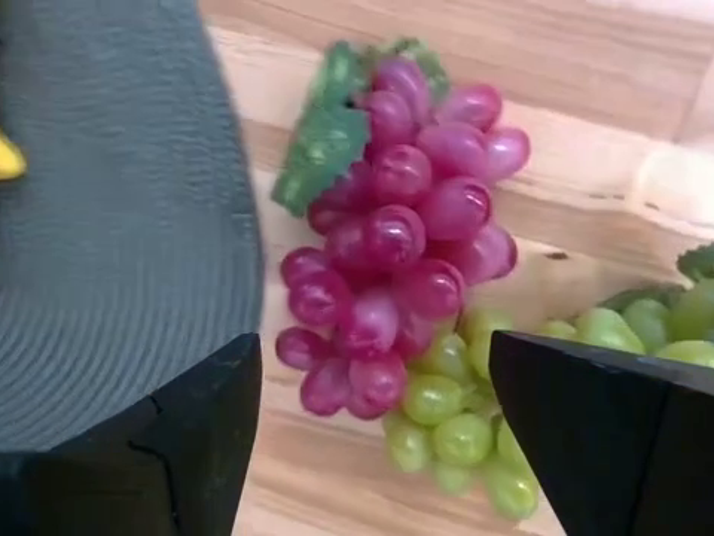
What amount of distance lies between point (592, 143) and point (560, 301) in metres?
0.06

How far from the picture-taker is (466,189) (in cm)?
13.1

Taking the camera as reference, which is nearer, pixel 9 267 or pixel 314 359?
pixel 314 359

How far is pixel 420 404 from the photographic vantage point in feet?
0.53

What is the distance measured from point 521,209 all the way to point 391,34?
76mm

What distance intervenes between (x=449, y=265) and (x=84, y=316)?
162mm

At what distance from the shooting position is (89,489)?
0.04m

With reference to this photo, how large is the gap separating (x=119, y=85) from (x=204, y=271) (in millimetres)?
76

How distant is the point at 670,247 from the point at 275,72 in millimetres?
157

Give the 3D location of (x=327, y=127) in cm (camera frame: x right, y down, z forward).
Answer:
(-0.8, -4.0, 13.8)

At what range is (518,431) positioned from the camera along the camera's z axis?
0.10 meters

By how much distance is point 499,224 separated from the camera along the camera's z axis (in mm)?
181

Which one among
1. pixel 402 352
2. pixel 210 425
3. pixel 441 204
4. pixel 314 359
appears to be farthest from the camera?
pixel 314 359

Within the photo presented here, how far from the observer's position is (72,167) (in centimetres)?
18.3

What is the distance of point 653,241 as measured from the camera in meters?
0.18

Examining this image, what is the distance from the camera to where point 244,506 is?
238mm

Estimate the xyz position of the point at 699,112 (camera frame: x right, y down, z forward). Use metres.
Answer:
(0.114, -0.052, 0.165)

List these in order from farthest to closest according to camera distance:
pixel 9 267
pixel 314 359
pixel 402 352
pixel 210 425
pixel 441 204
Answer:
pixel 9 267
pixel 314 359
pixel 402 352
pixel 441 204
pixel 210 425

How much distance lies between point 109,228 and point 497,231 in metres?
0.15

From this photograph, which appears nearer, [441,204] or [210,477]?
[210,477]

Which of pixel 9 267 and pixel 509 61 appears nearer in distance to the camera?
pixel 509 61

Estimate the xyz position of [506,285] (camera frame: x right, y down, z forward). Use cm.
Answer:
(5.8, 0.7, 19.1)

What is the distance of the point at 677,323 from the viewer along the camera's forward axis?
153mm
